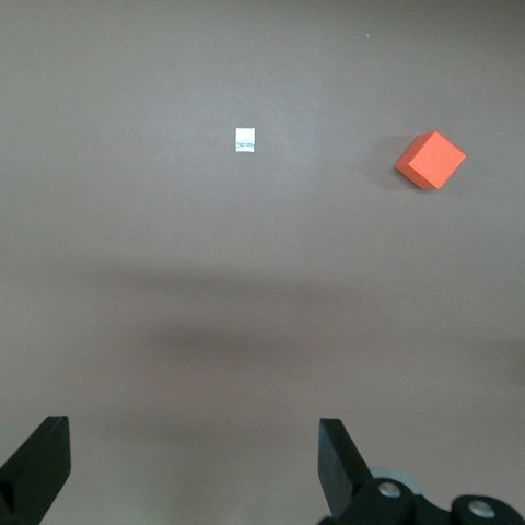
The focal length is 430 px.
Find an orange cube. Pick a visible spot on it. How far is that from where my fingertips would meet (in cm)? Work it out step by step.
Where the fingertips would meet: pixel (195, 427), depth ~ 16.4 cm
Orange cube: pixel (431, 159), depth ~ 49.9 cm
Forward = object depth - fingertip depth = 49.9 - 16.4 = 33.5 cm
Right of the fingertips ~ 25.8 cm
Down from the fingertips ~ -19.0 cm
Distance = sqrt(forward**2 + right**2 + down**2) = sqrt(33.5**2 + 25.8**2 + (-19.0)**2) = 46.4 cm
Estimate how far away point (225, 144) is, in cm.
54.6
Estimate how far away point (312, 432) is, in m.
0.619
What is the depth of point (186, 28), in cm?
52.2
